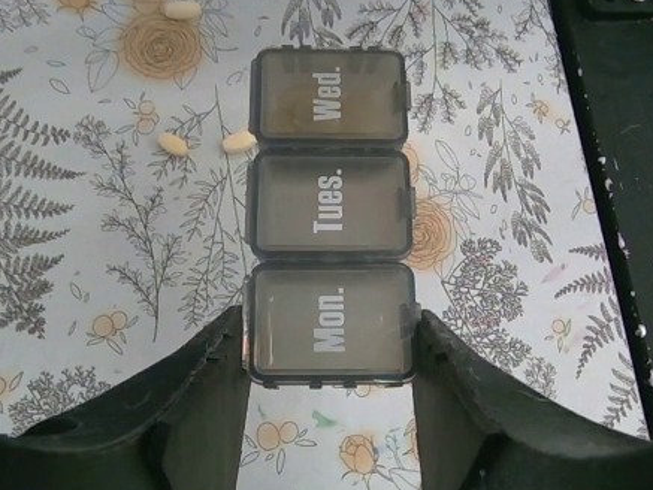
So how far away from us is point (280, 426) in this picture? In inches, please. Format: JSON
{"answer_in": 11.0}

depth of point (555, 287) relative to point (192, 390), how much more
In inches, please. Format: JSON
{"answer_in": 8.8}

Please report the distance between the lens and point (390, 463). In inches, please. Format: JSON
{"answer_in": 11.0}

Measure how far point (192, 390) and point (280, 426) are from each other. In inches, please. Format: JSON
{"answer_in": 7.8}

